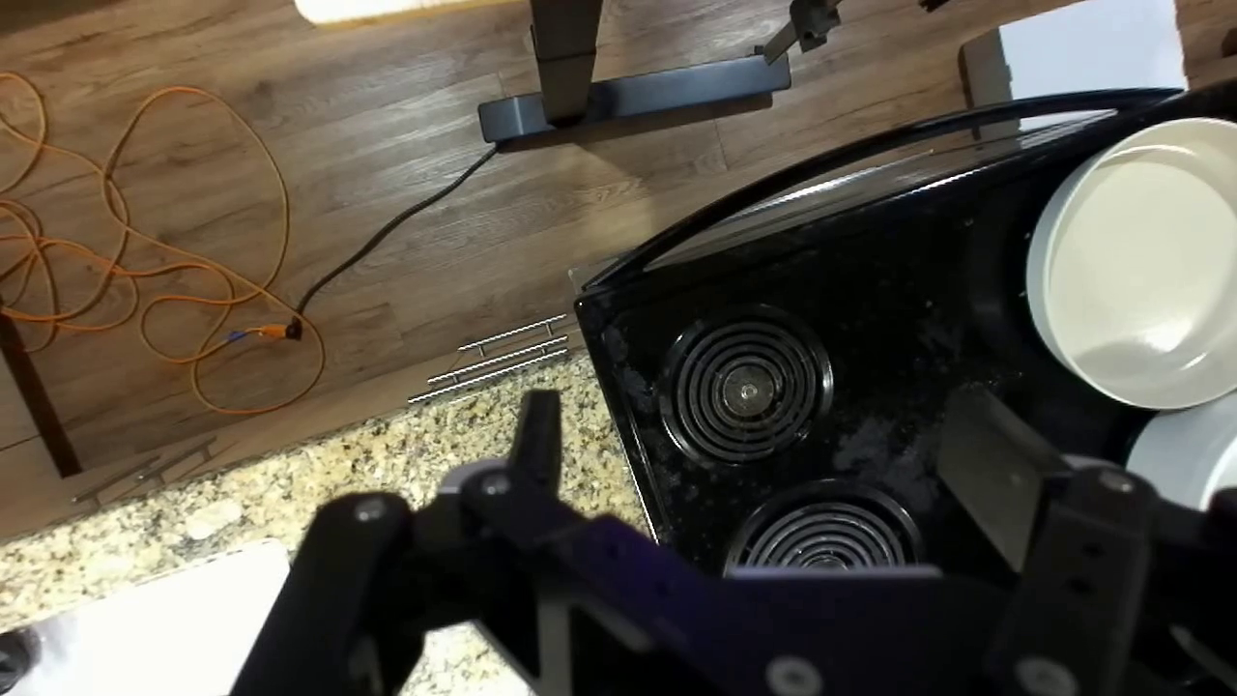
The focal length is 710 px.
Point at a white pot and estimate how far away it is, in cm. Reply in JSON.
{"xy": [1144, 262], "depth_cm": 73.8}
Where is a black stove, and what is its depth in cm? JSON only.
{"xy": [898, 290], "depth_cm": 71.2}
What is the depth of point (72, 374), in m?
1.53
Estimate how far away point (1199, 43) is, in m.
1.67
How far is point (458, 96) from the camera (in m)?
1.52
